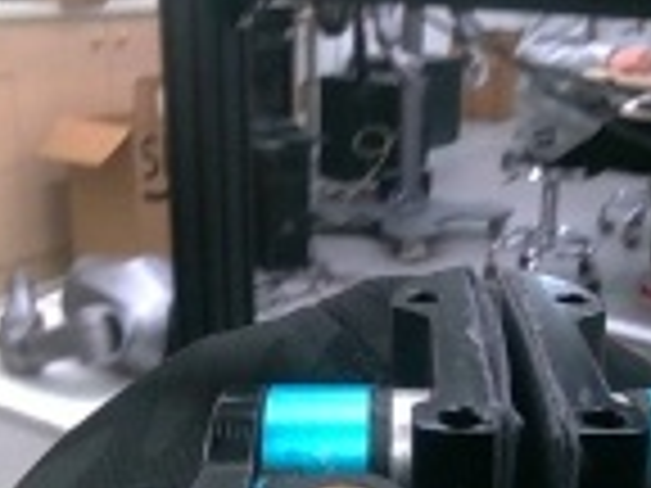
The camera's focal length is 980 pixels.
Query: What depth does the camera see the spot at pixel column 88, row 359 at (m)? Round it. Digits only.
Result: 2.34
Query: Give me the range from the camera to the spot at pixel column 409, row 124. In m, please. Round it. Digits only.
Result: 4.02
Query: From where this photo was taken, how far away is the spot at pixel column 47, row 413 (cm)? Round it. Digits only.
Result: 224
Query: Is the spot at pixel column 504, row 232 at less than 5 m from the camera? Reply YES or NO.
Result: YES
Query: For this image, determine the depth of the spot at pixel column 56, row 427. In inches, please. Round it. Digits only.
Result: 86
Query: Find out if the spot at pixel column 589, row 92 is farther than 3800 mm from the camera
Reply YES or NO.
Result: NO
